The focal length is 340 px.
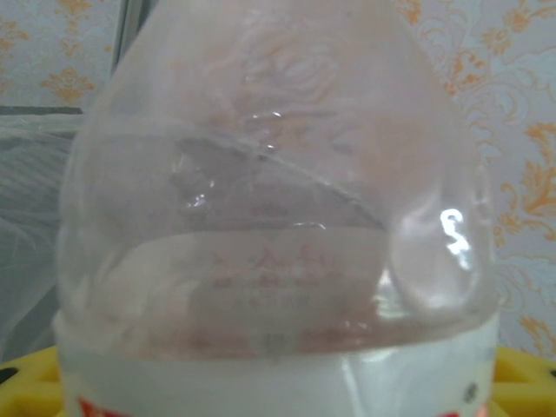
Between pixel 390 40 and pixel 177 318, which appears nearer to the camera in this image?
pixel 177 318

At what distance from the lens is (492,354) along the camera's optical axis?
70 mm

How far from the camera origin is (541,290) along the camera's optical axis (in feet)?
0.521

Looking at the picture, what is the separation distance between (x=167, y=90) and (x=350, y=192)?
13.5 centimetres

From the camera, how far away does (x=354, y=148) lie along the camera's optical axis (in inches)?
7.42

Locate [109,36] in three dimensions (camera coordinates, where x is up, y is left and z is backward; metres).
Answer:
(0.212, 0.215, -0.420)

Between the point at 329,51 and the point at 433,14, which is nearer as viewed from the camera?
the point at 433,14

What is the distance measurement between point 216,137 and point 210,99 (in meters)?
0.031

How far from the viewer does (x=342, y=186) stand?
0.574 ft

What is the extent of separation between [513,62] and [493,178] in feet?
0.174

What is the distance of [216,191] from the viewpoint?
0.545 feet

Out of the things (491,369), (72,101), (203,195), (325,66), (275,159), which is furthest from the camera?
(72,101)

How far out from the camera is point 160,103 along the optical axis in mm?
213

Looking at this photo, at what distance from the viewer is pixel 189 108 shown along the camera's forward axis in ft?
0.690

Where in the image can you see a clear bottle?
(278, 218)

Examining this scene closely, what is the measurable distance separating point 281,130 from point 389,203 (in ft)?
0.245

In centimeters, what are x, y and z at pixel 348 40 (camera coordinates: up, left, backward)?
(10.0, -4.1, -20.4)

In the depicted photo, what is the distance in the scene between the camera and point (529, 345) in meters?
0.166
